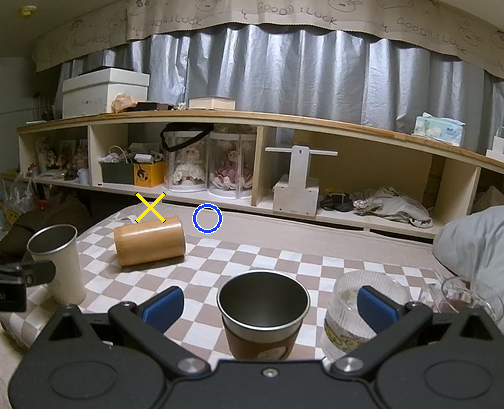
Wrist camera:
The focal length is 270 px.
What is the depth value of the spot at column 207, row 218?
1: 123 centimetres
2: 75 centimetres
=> 2
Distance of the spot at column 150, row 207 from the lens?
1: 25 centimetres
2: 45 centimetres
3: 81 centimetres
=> 3
